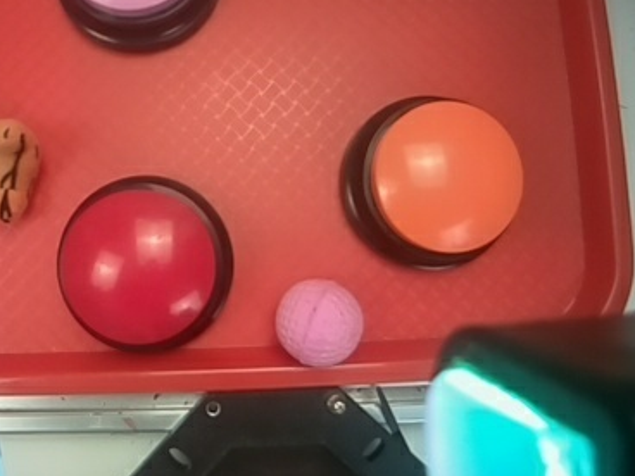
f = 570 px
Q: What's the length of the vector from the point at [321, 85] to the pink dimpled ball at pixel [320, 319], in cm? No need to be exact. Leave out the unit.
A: 12
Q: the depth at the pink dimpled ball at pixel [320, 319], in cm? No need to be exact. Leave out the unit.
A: 27
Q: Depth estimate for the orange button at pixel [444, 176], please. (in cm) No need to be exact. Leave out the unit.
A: 27
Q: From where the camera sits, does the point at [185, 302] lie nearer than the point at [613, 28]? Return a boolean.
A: True
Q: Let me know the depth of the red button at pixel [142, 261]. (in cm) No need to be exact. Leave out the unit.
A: 25
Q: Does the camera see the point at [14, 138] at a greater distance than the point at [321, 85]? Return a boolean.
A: False
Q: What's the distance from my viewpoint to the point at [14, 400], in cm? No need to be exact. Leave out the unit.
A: 27
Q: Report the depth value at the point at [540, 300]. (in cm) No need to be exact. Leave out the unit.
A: 32
